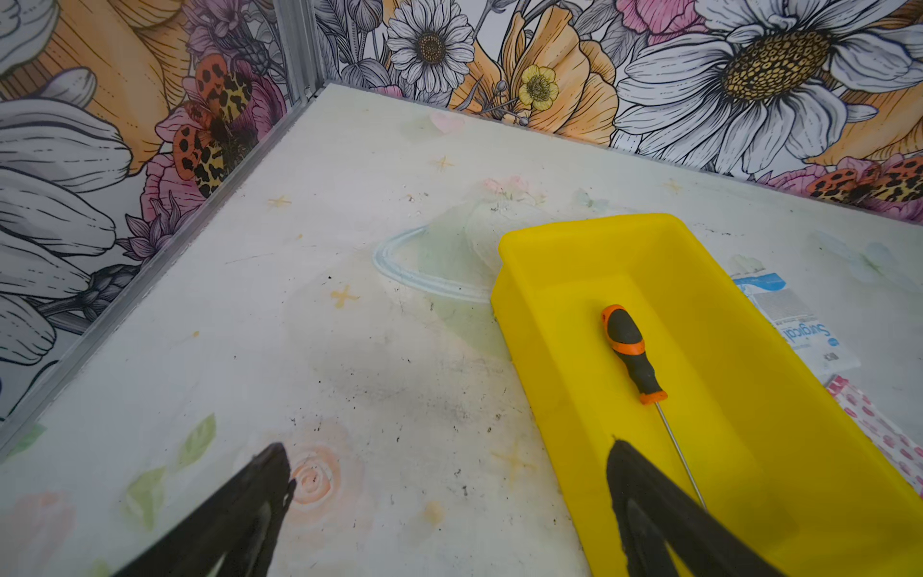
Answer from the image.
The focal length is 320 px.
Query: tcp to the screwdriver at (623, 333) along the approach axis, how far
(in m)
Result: 0.161 m
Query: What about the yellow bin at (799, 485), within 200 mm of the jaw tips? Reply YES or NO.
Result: NO
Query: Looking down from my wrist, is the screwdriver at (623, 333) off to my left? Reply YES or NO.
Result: NO
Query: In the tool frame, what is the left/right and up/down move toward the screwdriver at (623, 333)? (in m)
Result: right by 0.147 m; down by 0.073 m
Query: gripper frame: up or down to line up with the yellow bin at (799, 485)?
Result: down
